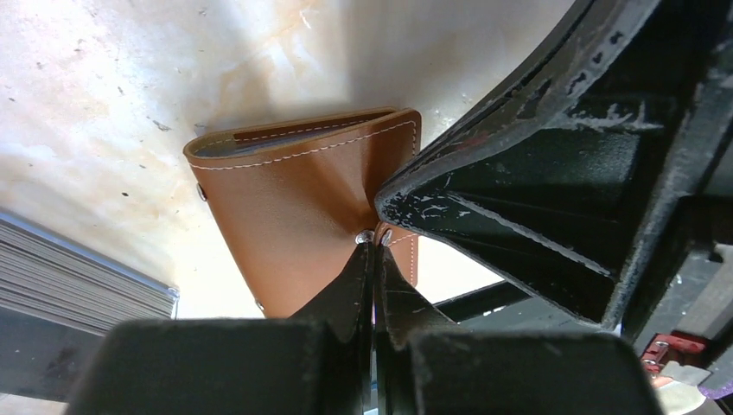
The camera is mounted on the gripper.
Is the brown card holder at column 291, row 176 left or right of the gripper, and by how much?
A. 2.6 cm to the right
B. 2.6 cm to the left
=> B
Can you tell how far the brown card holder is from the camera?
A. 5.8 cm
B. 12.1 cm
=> B
